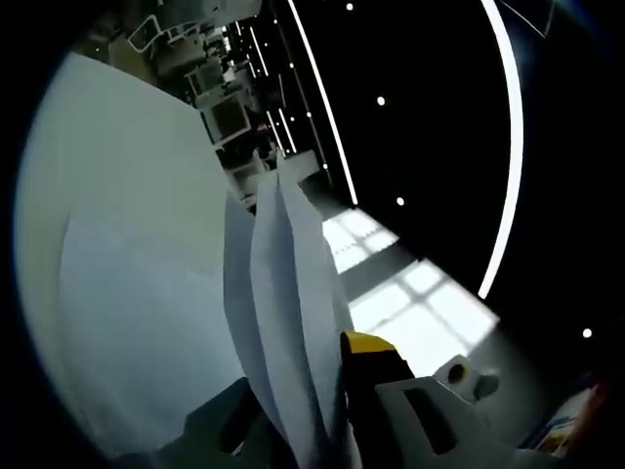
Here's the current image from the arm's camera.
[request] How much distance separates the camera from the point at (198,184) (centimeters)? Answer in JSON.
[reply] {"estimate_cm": 37.6}
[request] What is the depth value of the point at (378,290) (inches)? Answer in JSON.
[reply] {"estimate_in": 120.4}
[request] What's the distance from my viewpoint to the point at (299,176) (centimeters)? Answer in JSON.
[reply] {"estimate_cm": 586.7}
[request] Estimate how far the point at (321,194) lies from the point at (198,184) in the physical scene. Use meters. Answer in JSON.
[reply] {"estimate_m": 6.058}
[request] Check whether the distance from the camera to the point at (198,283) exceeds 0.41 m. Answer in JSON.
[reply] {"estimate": false}
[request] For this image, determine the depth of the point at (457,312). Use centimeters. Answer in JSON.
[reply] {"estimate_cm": 233.8}
